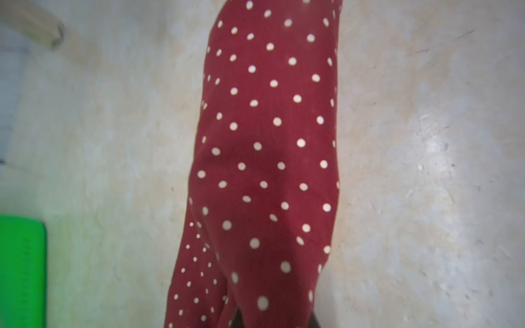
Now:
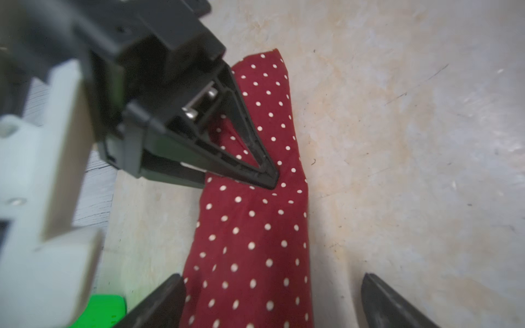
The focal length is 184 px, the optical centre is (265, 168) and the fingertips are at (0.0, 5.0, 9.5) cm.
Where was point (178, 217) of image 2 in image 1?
[130, 137]
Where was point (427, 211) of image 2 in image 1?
[416, 166]
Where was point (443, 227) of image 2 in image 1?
[426, 181]
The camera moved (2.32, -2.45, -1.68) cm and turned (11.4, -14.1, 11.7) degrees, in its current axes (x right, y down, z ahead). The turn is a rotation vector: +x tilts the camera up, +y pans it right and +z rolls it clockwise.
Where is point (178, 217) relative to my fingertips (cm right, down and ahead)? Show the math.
Same point in image 1: (130, 137)
Lens distortion: small, but non-square pixels can throw off triangulation
Estimated depth ≈ 24.0 cm
Right of the camera ≈ -11.5 cm
Down from the camera ≈ 6.0 cm
Offset = (right, down, depth) - fingertips = (-11.5, 6.0, 24.0) - (0.0, 5.0, 9.5) = (-11.5, 1.0, 14.5) cm
Between the fingers? no
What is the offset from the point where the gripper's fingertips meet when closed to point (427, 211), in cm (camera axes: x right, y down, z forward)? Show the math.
Same point in image 1: (416, 166)
Lens distortion: small
Corrected for the turn = (416, 166) rotated by (-11.4, 14.1, -11.7) degrees = (512, 162)
Parallax in x = 512 - 427 = 85 px
Pixels from centre = 512 - 265 = 247 px
Depth = (focal length × move right - pixels from centre × move ahead) / parallax = (184 × 2.32 - 247 × (-1.68)) / 85 = (426.88 - (-414.96)) / 85 = 841.84 / 85 = 9.9 cm
Right of the camera ≈ 8.7 cm
Down from the camera ≈ 2.1 cm
Offset = (right, down, depth) - fingertips = (8.7, 2.1, 9.9) - (0.0, 5.0, 9.5) = (8.7, -2.9, 0.4) cm
Between the fingers? no
